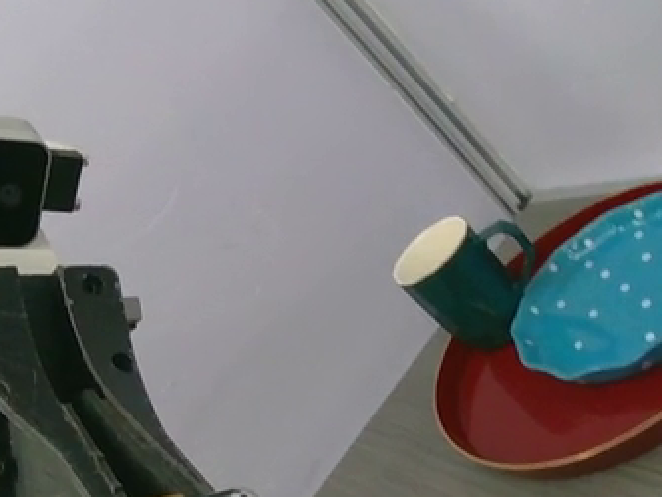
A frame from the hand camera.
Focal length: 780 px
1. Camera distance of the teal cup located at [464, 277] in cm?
57.7 cm
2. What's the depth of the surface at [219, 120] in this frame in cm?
72.9 cm
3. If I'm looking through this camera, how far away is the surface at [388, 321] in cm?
79.5 cm
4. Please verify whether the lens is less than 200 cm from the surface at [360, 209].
Yes
